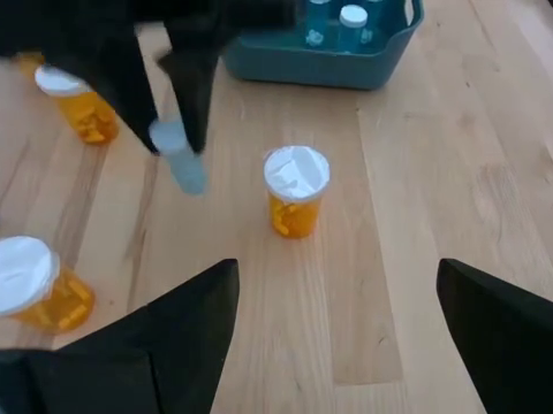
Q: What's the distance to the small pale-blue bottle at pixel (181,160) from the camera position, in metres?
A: 0.251
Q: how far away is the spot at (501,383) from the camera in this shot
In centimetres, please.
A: 7.4
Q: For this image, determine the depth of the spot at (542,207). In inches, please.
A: 12.4
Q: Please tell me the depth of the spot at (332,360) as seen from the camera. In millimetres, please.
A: 250
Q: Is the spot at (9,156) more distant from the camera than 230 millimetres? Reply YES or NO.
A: YES
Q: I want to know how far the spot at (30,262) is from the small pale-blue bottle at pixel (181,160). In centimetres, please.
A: 10.4
